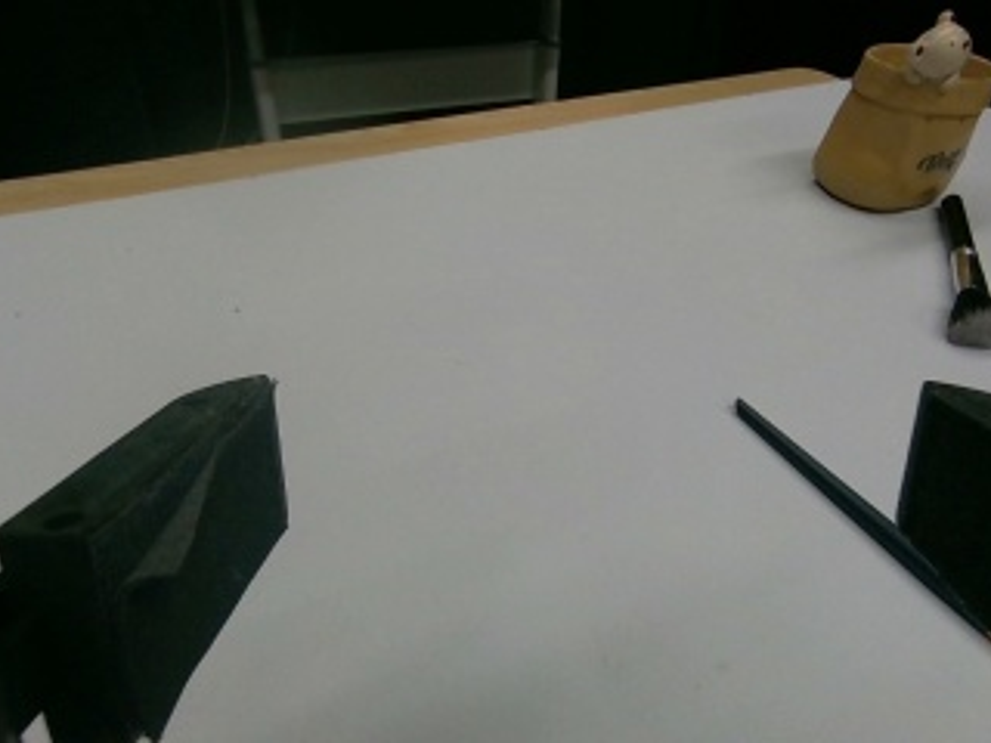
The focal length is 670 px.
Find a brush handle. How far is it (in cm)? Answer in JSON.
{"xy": [967, 267], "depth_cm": 34.0}
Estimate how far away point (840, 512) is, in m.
0.231
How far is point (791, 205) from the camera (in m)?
0.412
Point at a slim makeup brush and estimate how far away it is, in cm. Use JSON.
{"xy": [980, 320], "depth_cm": 30.2}
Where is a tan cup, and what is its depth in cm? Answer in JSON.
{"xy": [890, 156], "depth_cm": 38.3}
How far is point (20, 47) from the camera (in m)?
1.375
